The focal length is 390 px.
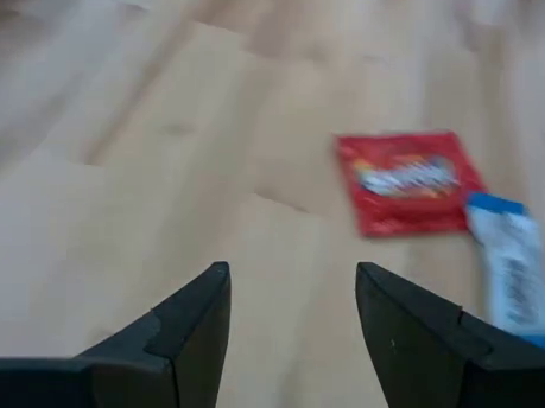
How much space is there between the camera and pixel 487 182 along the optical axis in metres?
0.247

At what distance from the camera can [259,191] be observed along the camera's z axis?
22.0 centimetres

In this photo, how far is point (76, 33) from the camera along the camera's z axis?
0.275 meters

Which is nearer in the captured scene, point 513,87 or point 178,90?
point 178,90

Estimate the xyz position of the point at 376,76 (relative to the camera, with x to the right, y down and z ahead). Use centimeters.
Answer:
(7.8, -9.6, 29.2)

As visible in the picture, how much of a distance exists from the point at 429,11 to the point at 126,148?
299mm

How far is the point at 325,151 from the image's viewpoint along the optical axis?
9.59 inches

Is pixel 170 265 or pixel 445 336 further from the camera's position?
pixel 170 265

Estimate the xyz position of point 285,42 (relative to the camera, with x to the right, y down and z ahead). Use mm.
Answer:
(10, -126, 302)

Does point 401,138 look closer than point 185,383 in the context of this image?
No

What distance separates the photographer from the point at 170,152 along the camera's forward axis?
0.745 feet

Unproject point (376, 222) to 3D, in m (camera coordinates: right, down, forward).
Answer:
(0.057, 0.010, 0.214)

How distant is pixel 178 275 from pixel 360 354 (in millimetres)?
93

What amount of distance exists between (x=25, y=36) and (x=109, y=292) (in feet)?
0.688

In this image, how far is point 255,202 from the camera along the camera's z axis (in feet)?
0.708

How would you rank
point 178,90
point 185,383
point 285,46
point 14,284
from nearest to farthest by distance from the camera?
point 185,383
point 14,284
point 178,90
point 285,46

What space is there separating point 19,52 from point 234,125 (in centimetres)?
15.9

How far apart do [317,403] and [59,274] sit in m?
0.132

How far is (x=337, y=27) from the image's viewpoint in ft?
1.053

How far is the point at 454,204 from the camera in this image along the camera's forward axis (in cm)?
22.4

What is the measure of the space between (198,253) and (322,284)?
2.53 inches

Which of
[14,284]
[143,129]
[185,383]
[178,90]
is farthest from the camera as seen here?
[178,90]

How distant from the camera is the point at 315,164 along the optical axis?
0.777 ft
